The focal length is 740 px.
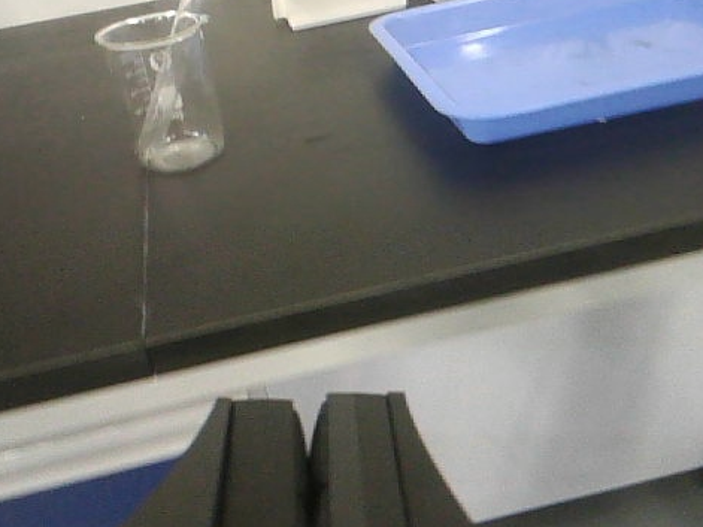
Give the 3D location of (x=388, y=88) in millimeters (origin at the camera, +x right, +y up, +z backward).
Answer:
(31, 145, -615)

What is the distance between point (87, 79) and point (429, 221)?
45.7 cm

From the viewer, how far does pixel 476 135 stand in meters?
0.501

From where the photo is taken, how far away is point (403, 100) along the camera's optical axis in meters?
0.590

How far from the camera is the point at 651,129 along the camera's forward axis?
1.642 feet

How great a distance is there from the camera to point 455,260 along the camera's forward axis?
402 mm

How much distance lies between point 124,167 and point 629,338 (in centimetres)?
70.3

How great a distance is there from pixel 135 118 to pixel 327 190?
15.2cm

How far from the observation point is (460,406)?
977 millimetres

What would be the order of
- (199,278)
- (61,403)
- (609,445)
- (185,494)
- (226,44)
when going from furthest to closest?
(609,445), (226,44), (199,278), (61,403), (185,494)

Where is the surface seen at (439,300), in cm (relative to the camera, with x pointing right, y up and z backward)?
(4.8, -2.0, -40.1)

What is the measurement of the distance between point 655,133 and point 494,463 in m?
0.667

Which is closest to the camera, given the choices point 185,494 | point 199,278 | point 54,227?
point 185,494

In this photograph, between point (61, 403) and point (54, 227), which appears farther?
point (54, 227)

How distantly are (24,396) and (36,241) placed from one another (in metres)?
0.134

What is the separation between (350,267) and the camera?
40.8cm

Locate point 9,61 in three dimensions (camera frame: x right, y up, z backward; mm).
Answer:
(-384, 227, -815)

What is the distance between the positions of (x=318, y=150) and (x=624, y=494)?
0.877 metres

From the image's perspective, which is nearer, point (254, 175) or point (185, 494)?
point (185, 494)

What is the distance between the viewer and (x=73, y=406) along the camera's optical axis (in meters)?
0.388

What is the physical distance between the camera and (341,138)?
21.57 inches

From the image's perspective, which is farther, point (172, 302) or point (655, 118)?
point (655, 118)

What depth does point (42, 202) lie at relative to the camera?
0.516 metres
